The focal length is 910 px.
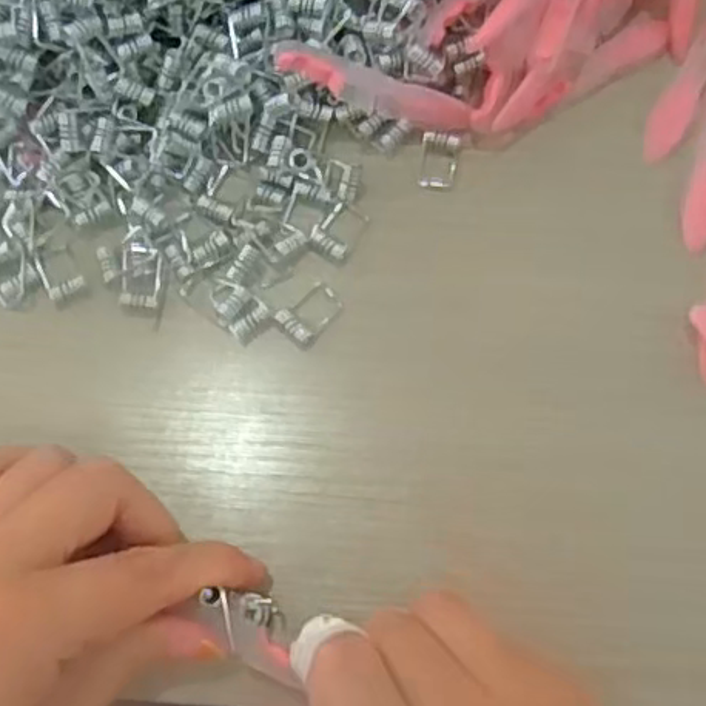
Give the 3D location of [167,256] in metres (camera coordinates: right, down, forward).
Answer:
(-0.066, -0.034, 0.319)

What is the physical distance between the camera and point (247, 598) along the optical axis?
0.914ft

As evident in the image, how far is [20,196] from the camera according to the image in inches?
12.65

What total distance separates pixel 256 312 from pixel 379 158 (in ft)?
0.256

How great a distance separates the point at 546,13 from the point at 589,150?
53 mm

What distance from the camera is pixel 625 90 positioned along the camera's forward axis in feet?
1.154

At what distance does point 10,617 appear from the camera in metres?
0.223

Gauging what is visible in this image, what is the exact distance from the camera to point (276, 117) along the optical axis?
329 millimetres

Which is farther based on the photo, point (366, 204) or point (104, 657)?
point (366, 204)

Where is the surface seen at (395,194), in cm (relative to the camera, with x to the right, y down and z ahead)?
(1.6, -5.9, 33.6)

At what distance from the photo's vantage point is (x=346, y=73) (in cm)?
31.9

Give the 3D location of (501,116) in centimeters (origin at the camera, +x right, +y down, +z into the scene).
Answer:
(5.4, -8.7, 33.3)

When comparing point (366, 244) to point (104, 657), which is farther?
point (366, 244)

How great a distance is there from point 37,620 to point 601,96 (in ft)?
0.891

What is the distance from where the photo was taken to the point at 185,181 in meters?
0.329

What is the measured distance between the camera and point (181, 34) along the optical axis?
13.02 inches

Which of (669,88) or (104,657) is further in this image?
(669,88)

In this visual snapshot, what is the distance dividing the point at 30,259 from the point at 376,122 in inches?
5.39

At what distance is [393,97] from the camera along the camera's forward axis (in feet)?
1.078

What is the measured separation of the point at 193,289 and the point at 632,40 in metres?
0.198

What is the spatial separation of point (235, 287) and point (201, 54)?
87mm
